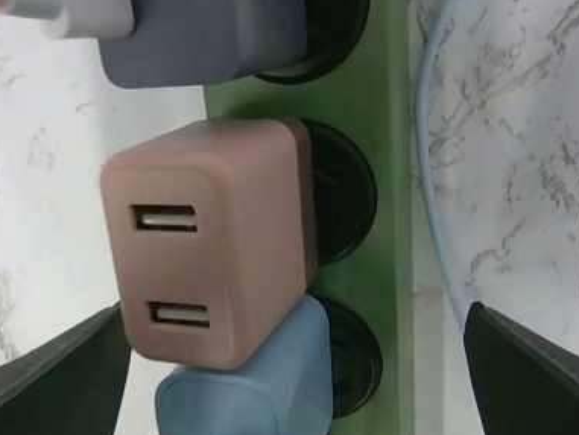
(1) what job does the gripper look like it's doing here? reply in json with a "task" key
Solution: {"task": "plugging in or unplugging a usb charger"}
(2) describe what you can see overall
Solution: a pinkish-brown charger block with two usb ports sits at a round black socket on a green strip, with a dark block above it and a blue one below. the dark tips of a gripper reach in from both sides. it's all on a white marble-patterned surface, with a pale cable off to the right.
(3) Given the point at column 101, row 20 and the green strip located at column 391, row 84, return the one farther from the camera. Use a full sentence.
Solution: Between the point at column 101, row 20 and the green strip located at column 391, row 84, the one lying at greater depth is the green strip located at column 391, row 84.
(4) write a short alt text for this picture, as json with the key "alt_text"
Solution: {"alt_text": "gripper fingers near a row of coloured charger blocks on a green strip with round black sockets"}
(5) The point at column 415, row 31 vs the point at column 166, row 339, which is nearer the lens? Use a full sentence.
Solution: Of the point at column 415, row 31 and the point at column 166, row 339, the shallower in depth is the point at column 166, row 339.
(6) Distance of the brown plug located at column 219, row 241 relative to the point at column 166, row 339? Use a full sentence.
Solution: The segment joining the point at column 166, row 339 and the brown plug located at column 219, row 241 has a length of 23 mm.
(7) Camera distance of the brown plug located at column 219, row 241? Use a full sentence.
Solution: The range from the camera to the brown plug located at column 219, row 241 is 100 mm.
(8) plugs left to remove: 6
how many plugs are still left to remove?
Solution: there are 6 plugs left to remove.
